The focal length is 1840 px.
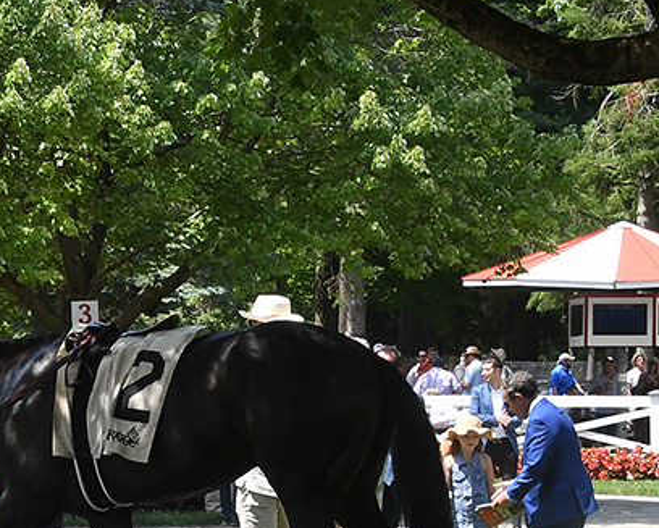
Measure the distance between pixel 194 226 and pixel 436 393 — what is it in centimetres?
573

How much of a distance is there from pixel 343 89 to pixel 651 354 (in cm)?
1806

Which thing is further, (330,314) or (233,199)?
(330,314)

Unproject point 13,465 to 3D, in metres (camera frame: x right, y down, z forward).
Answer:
(-1.62, 1.03, 9.41)

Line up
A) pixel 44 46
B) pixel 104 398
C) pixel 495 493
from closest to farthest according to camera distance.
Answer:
pixel 104 398 < pixel 495 493 < pixel 44 46

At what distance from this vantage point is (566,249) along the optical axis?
33.8 m

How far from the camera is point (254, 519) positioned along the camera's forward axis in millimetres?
10766

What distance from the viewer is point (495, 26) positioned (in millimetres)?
7339

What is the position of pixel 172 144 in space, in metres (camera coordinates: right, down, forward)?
(-1.87, -1.42, 21.85)

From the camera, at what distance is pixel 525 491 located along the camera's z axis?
41.3ft

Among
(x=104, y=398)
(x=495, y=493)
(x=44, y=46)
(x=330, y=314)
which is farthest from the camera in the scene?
(x=330, y=314)

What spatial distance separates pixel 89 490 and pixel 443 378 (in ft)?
58.9

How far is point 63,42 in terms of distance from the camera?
20651 mm

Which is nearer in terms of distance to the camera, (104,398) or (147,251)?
(104,398)

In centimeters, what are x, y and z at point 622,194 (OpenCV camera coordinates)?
(712, -169, 4483)

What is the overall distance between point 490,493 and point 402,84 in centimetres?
1075

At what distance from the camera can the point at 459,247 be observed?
2518cm

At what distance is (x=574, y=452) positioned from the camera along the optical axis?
12.6 m

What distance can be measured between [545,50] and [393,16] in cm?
1527

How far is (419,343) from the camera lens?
166 ft

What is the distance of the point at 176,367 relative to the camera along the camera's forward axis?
907 cm

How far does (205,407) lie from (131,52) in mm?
13577
